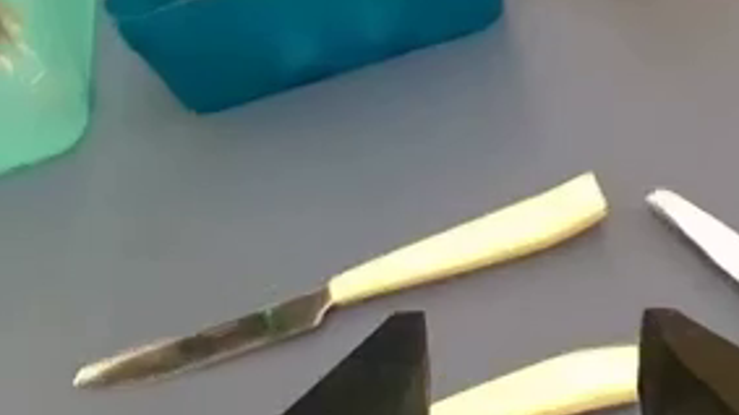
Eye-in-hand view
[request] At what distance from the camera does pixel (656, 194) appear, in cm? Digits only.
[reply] 32.3
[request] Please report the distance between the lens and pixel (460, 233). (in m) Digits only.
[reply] 0.330
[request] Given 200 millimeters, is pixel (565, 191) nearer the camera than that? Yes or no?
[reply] no
